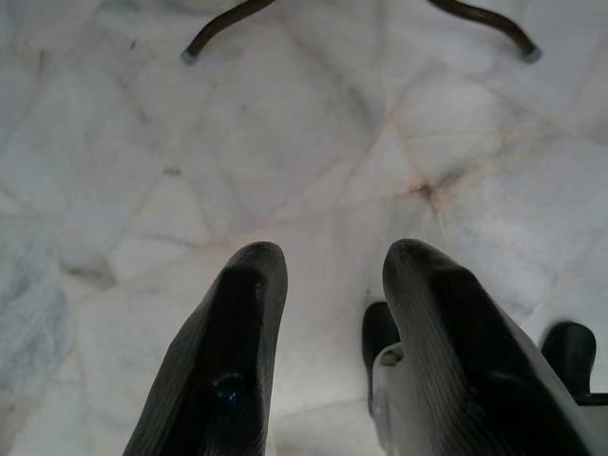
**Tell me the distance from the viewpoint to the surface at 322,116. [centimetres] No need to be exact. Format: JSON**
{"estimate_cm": 73}

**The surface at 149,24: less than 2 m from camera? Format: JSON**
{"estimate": true}

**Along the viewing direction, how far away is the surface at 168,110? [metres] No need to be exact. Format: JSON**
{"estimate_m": 0.80}

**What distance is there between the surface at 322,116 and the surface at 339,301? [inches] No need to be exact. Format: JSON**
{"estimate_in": 14}

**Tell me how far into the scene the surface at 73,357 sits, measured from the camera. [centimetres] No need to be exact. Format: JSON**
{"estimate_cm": 72}

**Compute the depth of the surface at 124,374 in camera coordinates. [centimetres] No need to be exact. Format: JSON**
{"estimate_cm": 71}

